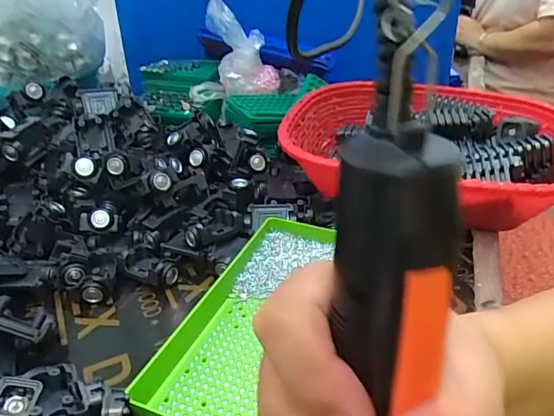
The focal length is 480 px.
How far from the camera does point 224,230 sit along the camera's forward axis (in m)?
0.51

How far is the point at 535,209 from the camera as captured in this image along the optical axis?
1.597 ft

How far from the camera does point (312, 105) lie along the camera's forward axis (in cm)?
65.5

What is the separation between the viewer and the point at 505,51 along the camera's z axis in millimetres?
1004

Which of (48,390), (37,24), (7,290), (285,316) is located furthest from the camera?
(37,24)

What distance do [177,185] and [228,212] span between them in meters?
0.07

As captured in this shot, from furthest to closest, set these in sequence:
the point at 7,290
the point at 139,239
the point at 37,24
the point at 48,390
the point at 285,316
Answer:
the point at 37,24 > the point at 139,239 > the point at 7,290 > the point at 48,390 > the point at 285,316

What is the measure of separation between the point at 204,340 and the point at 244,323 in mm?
37

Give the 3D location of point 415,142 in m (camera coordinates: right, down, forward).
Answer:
(0.035, -0.017, 0.121)

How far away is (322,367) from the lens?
0.15m

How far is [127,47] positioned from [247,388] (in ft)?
2.57

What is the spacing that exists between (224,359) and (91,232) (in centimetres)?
22.3

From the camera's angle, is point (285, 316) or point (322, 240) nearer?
point (285, 316)

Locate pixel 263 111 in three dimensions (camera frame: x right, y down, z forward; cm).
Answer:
(-1.9, -13.9, 68.5)

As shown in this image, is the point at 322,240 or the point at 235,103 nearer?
the point at 322,240

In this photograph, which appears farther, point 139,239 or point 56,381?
point 139,239

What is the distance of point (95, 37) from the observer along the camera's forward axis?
2.638ft

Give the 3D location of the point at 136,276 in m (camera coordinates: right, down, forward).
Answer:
(-0.143, 0.069, 0.488)

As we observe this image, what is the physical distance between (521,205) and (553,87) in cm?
76.4

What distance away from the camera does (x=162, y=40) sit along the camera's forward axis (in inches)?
35.11

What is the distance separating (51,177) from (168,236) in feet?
0.49

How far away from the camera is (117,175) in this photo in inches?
20.97

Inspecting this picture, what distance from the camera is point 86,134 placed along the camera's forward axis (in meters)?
0.56
